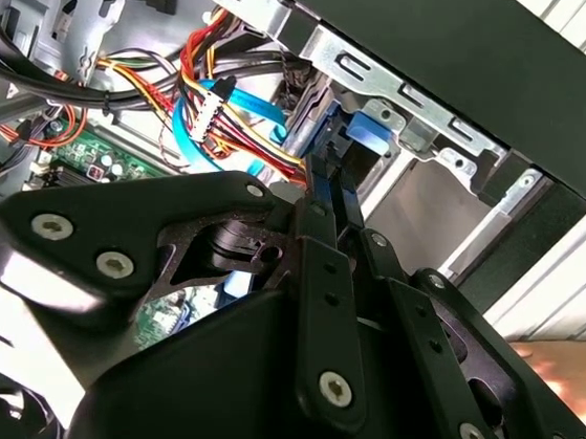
[INFO] point (72,121) observed depth (millimeters): 287
[INFO] point (527,170) distance from lens (millimeters): 153
[INFO] point-to-point distance point (303,413)–point (527,170) (millimeters): 134
